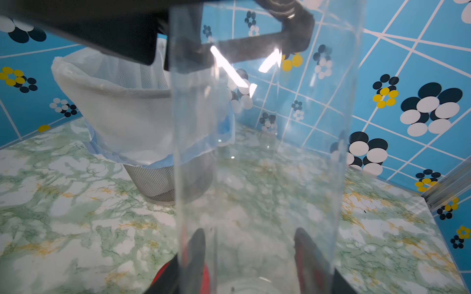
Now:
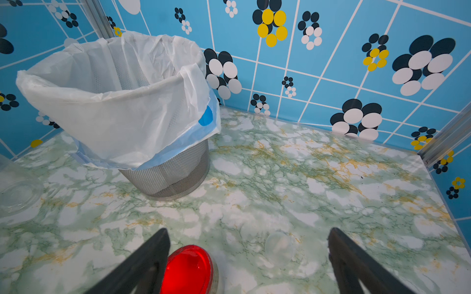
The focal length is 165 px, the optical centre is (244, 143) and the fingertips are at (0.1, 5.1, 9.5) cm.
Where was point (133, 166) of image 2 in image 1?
[142, 164]
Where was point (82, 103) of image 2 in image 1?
[109, 95]
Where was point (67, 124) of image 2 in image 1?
[89, 112]
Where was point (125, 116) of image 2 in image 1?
[147, 113]
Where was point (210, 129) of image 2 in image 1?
[225, 139]
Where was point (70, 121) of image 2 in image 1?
[92, 109]
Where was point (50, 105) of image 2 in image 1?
[79, 92]
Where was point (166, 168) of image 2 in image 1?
[172, 172]
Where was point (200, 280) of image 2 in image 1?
out of view
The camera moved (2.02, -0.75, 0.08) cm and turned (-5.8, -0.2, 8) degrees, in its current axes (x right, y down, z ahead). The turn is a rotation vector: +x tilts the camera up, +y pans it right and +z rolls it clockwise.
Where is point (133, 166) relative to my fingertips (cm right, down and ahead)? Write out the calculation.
Same point in image 1: (142, 164)
Lens distortion: small
With the camera's turn undone = (142, 164) rotated by (5.8, 0.2, -8) degrees = (147, 161)
Shift in x = 147 - 133 = 14 px
Pixels from centre = 147 - 244 = -97 px
Depth = (focal length * move right - pixels from centre * move ahead) / shift = (165 * 2.02 - (-97) * 0.08) / 14 = (333.3 - (-7.76)) / 14 = 341.06 / 14 = 24.4 cm
Right of the camera ≈ -16.6 cm
Down from the camera ≈ 3.1 cm
Offset = (right, down, depth) - fingertips = (-16.6, 3.1, 24.4) - (0.1, 5.1, 9.5) = (-16.7, -2.0, 14.9) cm
Between the fingers? no
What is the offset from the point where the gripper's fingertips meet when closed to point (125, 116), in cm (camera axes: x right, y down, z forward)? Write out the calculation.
Same point in image 1: (147, 113)
Lens distortion: small
With the camera's turn undone = (147, 113) rotated by (5.8, 0.2, -8) degrees = (141, 110)
Shift in x = 141 - 125 = 16 px
Pixels from centre = 141 - 244 = -103 px
Depth = (focal length * move right - pixels from centre * move ahead) / shift = (165 * 2.02 - (-103) * 0.08) / 16 = (333.3 - (-8.24)) / 16 = 341.54 / 16 = 21.3 cm
Right of the camera ≈ -15.5 cm
Down from the camera ≈ -3.3 cm
Offset = (right, down, depth) - fingertips = (-15.5, -3.3, 21.3) - (0.1, 5.1, 9.5) = (-15.6, -8.4, 11.8) cm
Between the fingers? no
